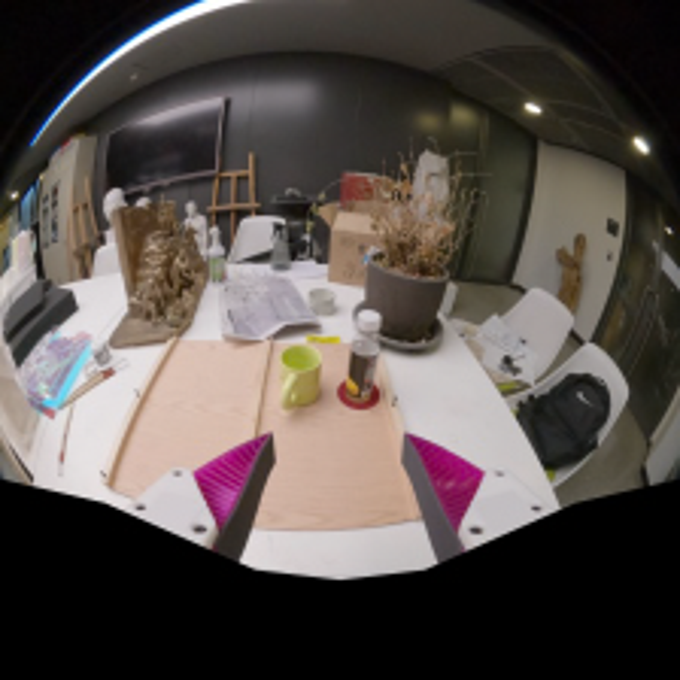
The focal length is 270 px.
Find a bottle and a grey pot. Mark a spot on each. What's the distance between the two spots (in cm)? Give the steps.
Bottle: at (365, 344), depth ≈ 45.4 cm
Grey pot: at (408, 305), depth ≈ 63.5 cm
Difference in the image plane ≈ 15.3 cm
Depth difference = 63.5 - 45.4 = 18.1 cm
Distance = √(difference in the image plane² + depth difference²) = √(15.3² + 18.1²) = 23.7 cm
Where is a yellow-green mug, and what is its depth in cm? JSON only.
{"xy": [302, 384], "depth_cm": 47.5}
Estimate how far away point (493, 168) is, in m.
2.457
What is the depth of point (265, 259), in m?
1.895
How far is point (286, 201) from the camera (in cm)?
186.2
